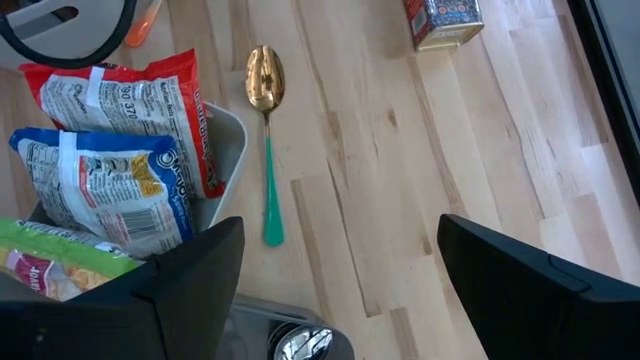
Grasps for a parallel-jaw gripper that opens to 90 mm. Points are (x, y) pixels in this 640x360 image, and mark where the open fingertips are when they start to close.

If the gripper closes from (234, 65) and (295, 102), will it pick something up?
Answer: Yes

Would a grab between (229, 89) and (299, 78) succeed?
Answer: No

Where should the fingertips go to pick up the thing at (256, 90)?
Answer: [[234, 70], [297, 93]]

